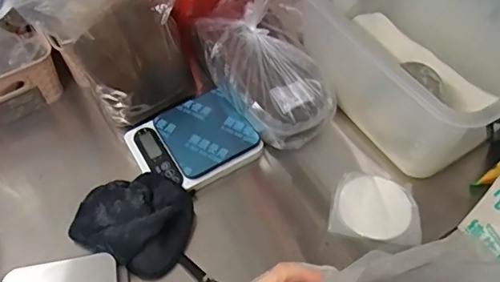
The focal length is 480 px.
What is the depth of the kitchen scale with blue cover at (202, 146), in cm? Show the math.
Edge pixels: (142, 172), (244, 118)
Real size ~ 17.1 cm
Size in the image = sqrt((244 - 142)**2 + (172 - 118)**2) = 115 px
Depth = focal length * real size / size in the image = 480 * 17.1 / 115 = 71.4 cm
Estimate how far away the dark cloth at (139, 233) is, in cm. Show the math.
Edge pixels: (86, 196), (185, 249)
Real size ~ 15.1 cm
Size in the image = sqrt((185 - 86)**2 + (249 - 196)**2) = 112 px
Depth = focal length * real size / size in the image = 480 * 15.1 / 112 = 64.7 cm
